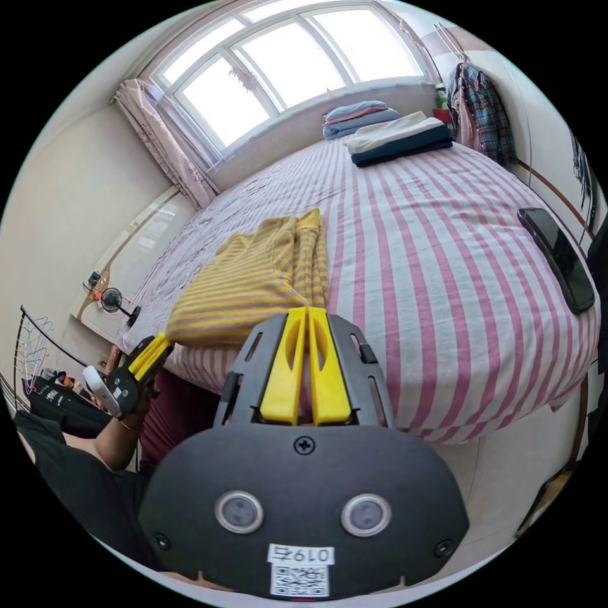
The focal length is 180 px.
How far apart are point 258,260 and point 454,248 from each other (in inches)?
15.26

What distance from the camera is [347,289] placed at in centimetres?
28.8

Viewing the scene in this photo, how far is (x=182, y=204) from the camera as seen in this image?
2.211m

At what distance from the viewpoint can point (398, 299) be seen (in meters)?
0.232

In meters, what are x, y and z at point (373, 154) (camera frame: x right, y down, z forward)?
(0.273, -0.626, 0.529)

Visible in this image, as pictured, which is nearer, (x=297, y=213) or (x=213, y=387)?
(x=213, y=387)

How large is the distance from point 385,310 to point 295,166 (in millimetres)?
1442

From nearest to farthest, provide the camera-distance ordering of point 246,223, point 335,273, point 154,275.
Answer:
point 335,273 → point 246,223 → point 154,275

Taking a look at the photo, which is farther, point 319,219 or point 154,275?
point 154,275

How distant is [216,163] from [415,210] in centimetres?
310.5

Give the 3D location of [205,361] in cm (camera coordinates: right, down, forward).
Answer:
(-24.3, 12.9, 37.6)

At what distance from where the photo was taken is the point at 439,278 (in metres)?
0.213

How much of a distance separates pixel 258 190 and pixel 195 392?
1.392m

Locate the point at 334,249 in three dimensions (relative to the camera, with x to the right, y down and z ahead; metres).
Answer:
(0.061, -0.125, 0.366)

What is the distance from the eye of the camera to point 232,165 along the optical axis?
2.032 meters

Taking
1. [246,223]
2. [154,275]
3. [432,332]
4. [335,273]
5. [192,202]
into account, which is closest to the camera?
[432,332]

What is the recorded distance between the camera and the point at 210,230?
3.960 ft

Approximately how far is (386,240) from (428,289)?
0.438 ft

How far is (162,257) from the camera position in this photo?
1.850 m

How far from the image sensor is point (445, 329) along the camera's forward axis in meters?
0.183

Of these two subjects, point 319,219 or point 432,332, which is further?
point 319,219

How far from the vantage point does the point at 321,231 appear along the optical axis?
412mm

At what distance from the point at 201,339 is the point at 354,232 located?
0.397 metres
